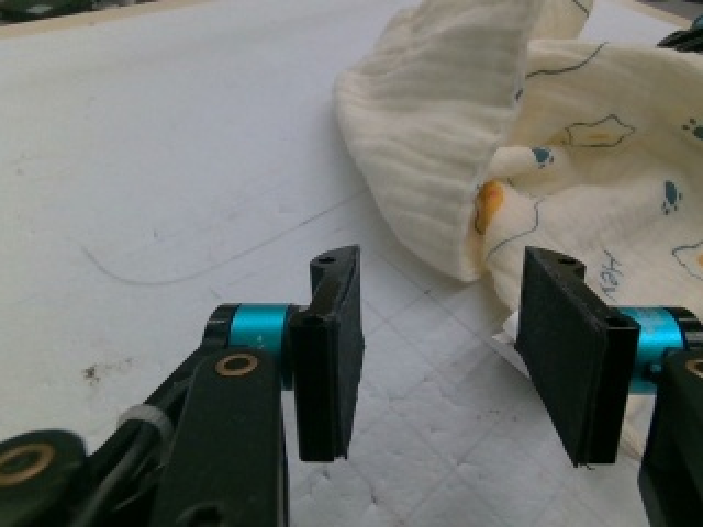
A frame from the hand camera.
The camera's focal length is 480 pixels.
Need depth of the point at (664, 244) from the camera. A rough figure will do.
184 mm

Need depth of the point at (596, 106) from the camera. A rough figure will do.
196 mm

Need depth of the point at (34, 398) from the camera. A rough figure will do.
142 mm

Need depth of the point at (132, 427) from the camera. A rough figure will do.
65 mm

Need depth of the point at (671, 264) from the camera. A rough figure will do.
179 mm

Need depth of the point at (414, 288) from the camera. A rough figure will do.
174 mm

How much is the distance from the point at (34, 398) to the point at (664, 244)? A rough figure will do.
226 mm

